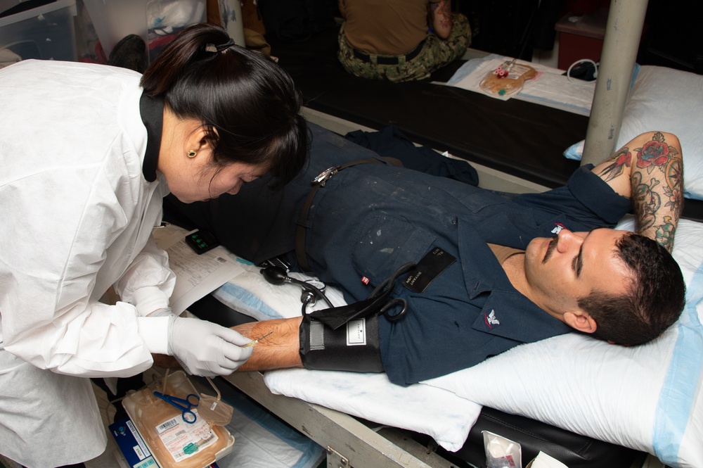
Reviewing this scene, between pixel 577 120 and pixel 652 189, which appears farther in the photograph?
pixel 577 120

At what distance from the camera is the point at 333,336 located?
1.31 metres

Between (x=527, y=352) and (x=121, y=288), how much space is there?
1.02 m

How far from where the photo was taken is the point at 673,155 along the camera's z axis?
1610 millimetres

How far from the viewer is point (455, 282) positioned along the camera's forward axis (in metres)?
1.40

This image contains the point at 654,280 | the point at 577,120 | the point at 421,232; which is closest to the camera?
the point at 654,280

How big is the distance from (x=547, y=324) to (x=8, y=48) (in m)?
1.93

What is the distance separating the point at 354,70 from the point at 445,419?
2135 millimetres

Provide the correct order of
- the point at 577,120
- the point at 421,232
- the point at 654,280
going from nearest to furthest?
1. the point at 654,280
2. the point at 421,232
3. the point at 577,120

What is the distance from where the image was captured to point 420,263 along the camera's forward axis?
1.44m

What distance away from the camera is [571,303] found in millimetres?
1345

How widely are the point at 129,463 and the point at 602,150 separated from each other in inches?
67.5

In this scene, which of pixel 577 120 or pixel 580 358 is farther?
pixel 577 120

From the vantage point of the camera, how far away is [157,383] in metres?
1.50

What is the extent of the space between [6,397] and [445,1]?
8.61 feet

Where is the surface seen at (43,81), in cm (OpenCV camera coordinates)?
(-56, -28, 97)

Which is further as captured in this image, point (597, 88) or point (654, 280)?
point (597, 88)

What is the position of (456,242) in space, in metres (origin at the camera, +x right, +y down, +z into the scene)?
(0.29, 0.02, 1.48)

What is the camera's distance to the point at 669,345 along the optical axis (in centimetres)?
125

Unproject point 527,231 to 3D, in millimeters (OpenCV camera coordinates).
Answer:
(531, -8, 1602)

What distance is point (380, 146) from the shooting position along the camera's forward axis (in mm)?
2221

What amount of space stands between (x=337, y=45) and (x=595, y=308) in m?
2.50

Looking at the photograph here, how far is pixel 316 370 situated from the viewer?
136 cm
